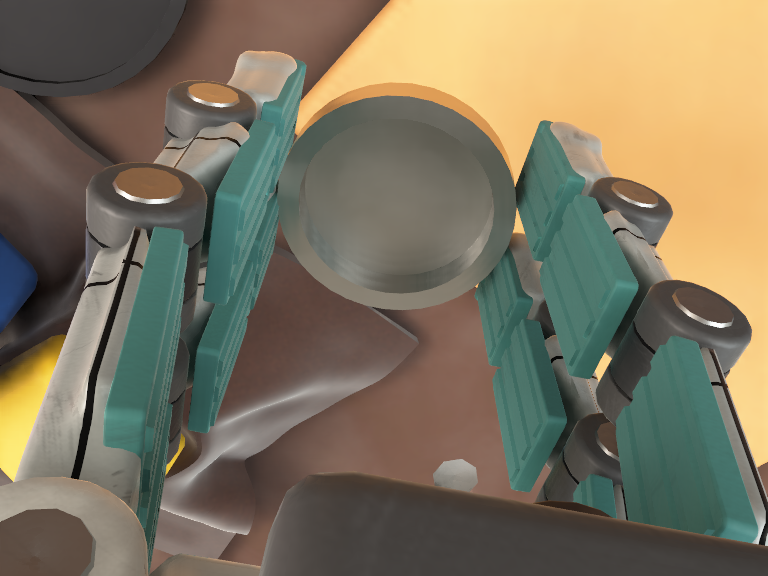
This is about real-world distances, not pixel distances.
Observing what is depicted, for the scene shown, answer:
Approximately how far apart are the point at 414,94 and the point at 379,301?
0.164ft

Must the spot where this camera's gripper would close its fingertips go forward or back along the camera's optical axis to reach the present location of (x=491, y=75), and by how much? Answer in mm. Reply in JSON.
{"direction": "forward", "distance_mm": 53}

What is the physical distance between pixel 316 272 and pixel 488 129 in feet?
0.166

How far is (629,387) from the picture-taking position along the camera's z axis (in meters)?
0.106

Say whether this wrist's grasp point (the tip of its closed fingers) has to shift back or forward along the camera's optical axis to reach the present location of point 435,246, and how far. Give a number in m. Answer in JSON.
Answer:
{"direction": "forward", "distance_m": 0.022}

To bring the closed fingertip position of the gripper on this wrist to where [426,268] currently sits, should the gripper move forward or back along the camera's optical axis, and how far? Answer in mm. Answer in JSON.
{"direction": "forward", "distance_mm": 26}

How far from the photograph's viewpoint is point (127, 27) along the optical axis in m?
0.207

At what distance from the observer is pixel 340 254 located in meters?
0.175

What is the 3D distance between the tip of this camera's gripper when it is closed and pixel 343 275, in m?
0.025

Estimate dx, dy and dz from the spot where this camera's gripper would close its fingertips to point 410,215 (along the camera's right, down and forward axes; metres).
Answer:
(0.003, -0.005, 0.018)

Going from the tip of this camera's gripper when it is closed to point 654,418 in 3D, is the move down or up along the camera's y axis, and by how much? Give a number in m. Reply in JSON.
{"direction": "down", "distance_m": 0.028}

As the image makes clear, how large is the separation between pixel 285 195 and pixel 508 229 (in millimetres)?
49

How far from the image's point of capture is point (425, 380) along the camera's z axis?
0.278 m

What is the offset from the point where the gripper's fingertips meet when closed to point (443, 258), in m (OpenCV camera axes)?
(0.011, 0.004, 0.024)

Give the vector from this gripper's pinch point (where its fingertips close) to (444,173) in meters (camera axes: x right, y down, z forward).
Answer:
(0.011, -0.014, 0.012)

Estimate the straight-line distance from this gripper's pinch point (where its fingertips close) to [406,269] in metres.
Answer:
0.028

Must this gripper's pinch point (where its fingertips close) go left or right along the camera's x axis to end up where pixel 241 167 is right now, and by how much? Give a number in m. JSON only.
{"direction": "left", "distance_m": 0.023}

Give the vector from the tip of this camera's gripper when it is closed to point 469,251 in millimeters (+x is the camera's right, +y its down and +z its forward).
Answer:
(17, 3, 20)

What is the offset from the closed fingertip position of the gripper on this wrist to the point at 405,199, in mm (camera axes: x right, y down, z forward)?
(2, -9, 16)

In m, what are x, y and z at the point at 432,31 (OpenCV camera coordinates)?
(0.013, -0.069, 0.197)
